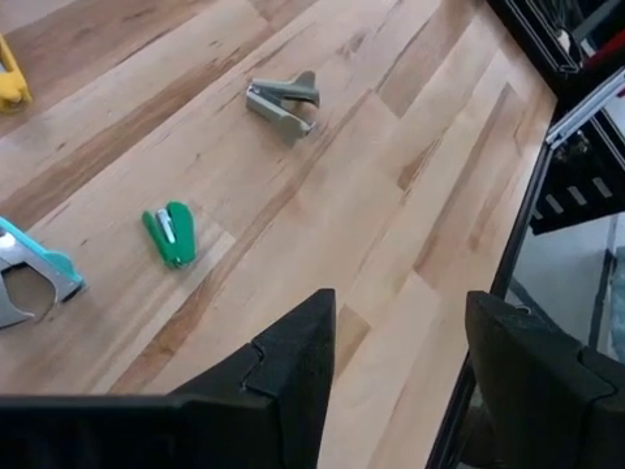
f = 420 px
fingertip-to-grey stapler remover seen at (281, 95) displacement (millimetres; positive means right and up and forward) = [-74, +48, +252]
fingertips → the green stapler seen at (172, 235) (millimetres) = 198
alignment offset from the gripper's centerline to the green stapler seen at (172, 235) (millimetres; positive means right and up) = [-128, -31]
